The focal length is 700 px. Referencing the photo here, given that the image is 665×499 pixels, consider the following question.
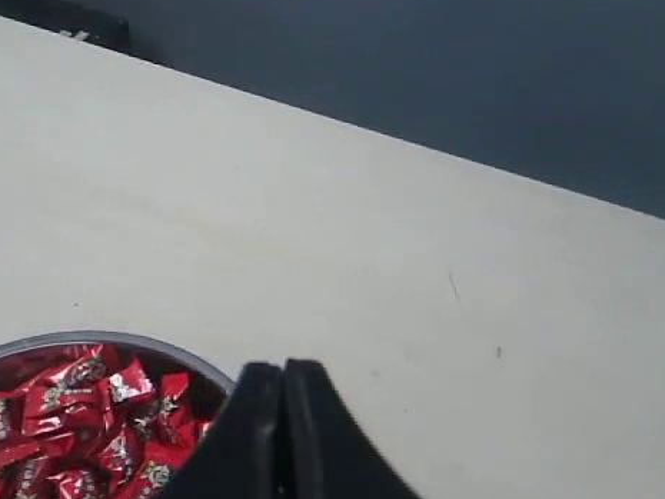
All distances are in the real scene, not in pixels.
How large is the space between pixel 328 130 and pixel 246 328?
22.2cm

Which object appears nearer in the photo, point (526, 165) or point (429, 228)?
point (429, 228)

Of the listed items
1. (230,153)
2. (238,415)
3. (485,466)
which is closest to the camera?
(238,415)

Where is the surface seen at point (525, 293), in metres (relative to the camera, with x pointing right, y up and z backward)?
(0.135, -0.031, -0.508)

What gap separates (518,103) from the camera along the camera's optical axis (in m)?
0.82

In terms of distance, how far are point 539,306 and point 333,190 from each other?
175mm

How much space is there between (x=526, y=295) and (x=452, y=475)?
0.500ft

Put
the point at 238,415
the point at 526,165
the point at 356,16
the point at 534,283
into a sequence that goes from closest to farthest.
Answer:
1. the point at 238,415
2. the point at 534,283
3. the point at 356,16
4. the point at 526,165

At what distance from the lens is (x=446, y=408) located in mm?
438

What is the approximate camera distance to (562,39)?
75.7 centimetres

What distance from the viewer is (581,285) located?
1.703ft

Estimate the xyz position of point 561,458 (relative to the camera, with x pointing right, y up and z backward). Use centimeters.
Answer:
(13.2, -12.1, -42.6)

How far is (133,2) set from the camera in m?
0.91

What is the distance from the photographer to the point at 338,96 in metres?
0.90

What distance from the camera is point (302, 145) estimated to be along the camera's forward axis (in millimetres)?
592

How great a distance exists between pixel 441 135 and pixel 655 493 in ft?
1.80

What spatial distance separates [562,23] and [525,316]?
39.2cm

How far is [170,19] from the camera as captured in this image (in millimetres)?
906

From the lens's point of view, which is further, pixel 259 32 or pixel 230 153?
pixel 259 32

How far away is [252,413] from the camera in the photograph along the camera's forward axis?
9.5 cm

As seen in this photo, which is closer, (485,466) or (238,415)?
(238,415)

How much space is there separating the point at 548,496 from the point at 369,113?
23.05 inches

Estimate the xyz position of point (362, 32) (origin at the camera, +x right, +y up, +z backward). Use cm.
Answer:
(3.5, 25.5, -82.1)
